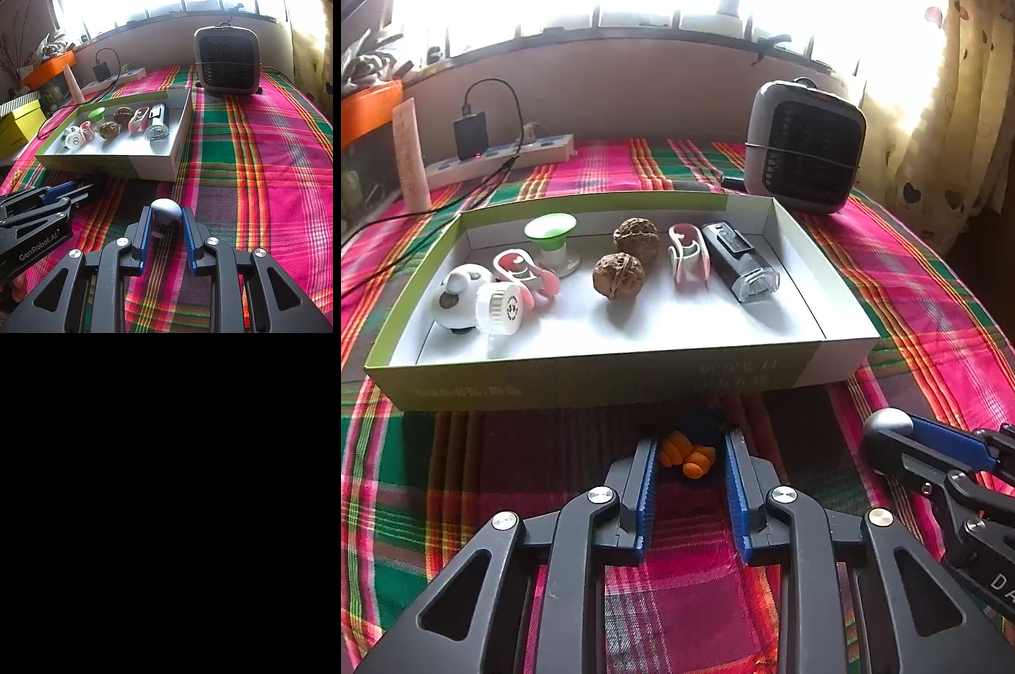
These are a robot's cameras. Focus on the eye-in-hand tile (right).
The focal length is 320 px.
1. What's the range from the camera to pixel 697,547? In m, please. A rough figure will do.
Somewhere near 0.10 m.
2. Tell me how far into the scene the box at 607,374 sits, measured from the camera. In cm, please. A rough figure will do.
I'd say 12 cm.
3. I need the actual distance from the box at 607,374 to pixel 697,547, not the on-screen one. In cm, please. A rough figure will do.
7 cm or so.
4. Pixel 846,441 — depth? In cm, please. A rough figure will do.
Roughly 13 cm.
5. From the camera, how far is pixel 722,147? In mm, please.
About 468 mm from the camera.
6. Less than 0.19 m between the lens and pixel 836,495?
Yes
